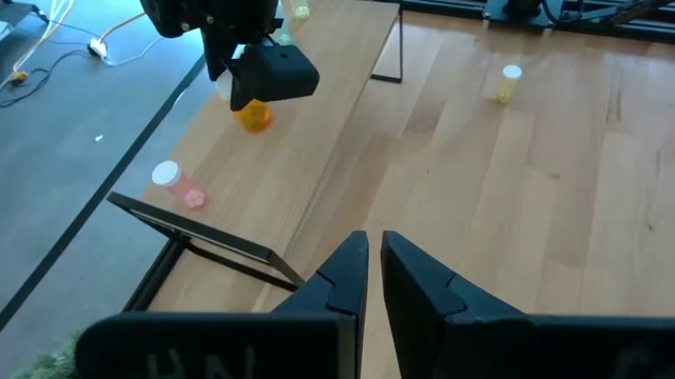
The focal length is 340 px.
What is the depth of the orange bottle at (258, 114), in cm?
40.0
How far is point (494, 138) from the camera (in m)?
0.525
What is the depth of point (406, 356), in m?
0.078
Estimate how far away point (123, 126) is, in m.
1.787
